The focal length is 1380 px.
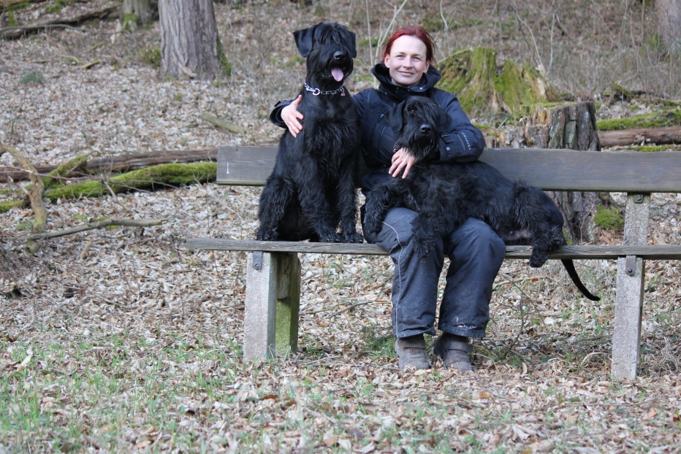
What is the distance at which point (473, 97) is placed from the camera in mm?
16124

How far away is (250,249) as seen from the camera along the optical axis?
7558 mm

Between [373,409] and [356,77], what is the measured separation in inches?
582

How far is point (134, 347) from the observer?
880cm

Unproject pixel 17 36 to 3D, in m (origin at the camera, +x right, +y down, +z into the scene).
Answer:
(-6.08, -3.59, 25.97)

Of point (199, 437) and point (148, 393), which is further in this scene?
point (148, 393)

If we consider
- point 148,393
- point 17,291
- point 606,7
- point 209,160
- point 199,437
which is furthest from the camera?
point 606,7

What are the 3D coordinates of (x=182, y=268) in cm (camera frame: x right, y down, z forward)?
(-136, 36, 1182)

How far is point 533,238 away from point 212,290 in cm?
454

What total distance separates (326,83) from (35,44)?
19006mm

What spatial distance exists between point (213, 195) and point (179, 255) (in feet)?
7.24

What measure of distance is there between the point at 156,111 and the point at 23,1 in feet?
36.5

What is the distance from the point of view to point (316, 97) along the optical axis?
756 cm

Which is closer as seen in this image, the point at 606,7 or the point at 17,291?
the point at 17,291

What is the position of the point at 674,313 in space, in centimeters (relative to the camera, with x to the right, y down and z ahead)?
(225, 58, 929)

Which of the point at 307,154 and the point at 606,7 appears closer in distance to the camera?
the point at 307,154

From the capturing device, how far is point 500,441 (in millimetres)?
5350

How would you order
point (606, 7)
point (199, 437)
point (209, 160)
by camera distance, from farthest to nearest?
point (606, 7) → point (209, 160) → point (199, 437)

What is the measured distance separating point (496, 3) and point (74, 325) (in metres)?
17.6

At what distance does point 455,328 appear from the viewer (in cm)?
717

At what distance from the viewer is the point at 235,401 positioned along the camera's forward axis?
637 centimetres

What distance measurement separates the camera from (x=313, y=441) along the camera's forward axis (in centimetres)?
540

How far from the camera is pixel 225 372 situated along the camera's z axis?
7.36 m
